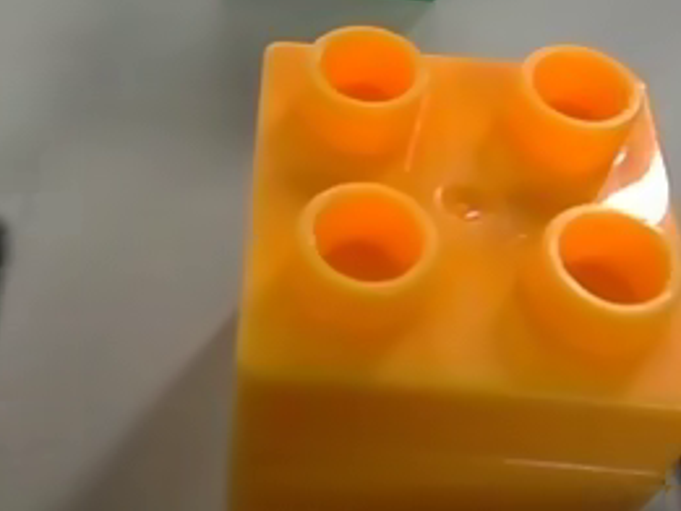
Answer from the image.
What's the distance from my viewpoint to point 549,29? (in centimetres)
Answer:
14.3 cm.
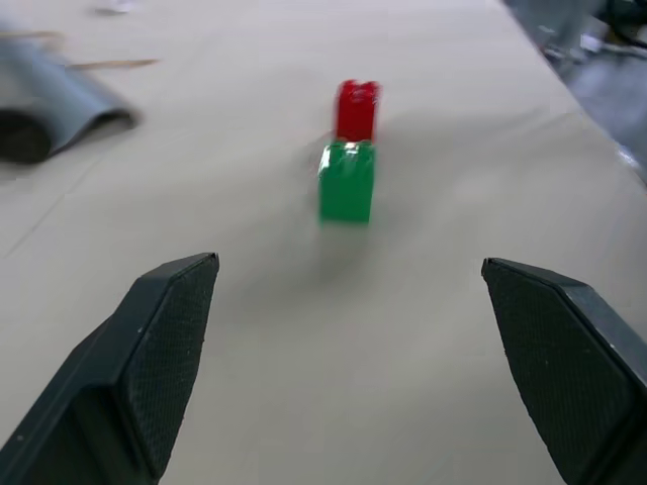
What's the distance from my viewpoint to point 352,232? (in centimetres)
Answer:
24.3 cm.
